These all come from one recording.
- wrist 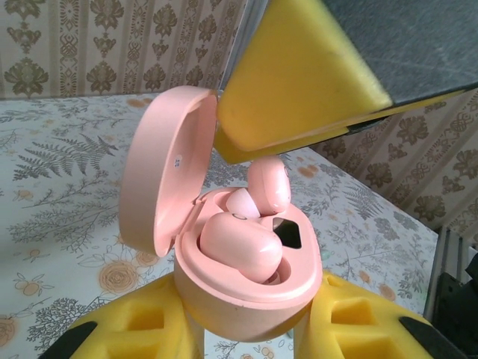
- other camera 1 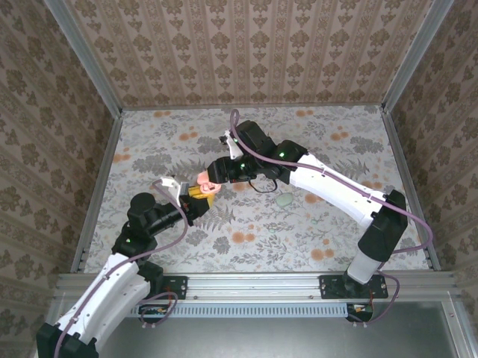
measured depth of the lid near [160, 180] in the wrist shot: 5.9 cm
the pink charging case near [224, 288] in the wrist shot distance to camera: 6.2 cm
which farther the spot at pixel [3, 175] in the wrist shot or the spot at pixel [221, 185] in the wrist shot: the spot at pixel [221, 185] in the wrist shot
